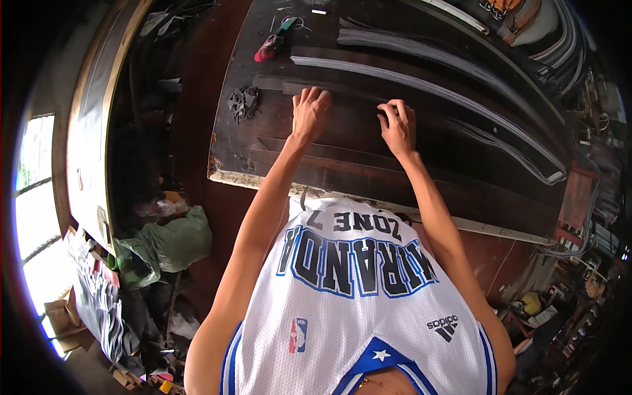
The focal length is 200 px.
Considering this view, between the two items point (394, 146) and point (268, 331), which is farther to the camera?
point (394, 146)

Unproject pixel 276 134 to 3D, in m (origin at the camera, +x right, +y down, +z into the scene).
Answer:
(-0.129, -0.161, 0.485)

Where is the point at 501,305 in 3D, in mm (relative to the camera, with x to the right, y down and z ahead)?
(2623, 1618, 1855)

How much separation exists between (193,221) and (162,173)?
17.60 inches

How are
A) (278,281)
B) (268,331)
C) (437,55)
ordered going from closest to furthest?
(268,331) < (278,281) < (437,55)

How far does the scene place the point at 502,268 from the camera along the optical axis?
1531 millimetres

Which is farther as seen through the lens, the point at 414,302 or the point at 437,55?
the point at 437,55

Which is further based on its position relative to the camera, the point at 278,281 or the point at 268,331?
the point at 278,281

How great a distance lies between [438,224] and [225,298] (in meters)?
0.40

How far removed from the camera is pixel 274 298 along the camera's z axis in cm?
21.7

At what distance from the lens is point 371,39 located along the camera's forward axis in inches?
15.33

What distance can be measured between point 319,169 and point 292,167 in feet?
0.41

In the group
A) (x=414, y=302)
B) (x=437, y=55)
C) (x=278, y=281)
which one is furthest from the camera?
(x=437, y=55)

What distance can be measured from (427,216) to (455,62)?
448 mm

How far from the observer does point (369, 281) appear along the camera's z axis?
237mm

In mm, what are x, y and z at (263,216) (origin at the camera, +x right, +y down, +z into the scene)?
(-115, 32, 350)

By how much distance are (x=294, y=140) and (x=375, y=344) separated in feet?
1.24

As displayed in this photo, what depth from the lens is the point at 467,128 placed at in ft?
1.48

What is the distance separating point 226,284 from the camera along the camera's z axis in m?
0.25

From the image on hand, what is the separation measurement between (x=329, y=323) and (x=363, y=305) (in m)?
0.05

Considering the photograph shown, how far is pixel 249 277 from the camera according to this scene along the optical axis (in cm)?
26.1

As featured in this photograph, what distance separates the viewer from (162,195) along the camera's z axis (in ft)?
3.71

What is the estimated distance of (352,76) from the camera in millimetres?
452
